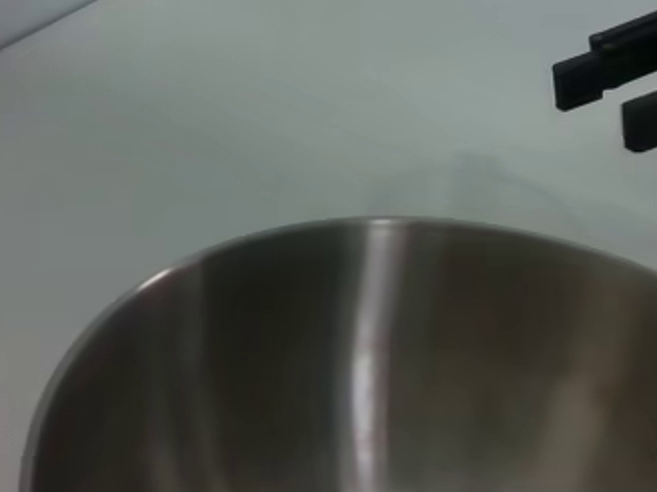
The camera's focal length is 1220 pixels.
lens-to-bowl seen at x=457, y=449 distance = 14.8 inches
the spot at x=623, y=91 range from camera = 26.7 inches
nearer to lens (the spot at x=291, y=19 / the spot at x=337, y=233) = the spot at x=337, y=233
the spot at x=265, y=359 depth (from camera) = 14.4 inches
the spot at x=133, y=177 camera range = 21.4 inches
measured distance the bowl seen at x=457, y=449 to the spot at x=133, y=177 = 9.1 inches
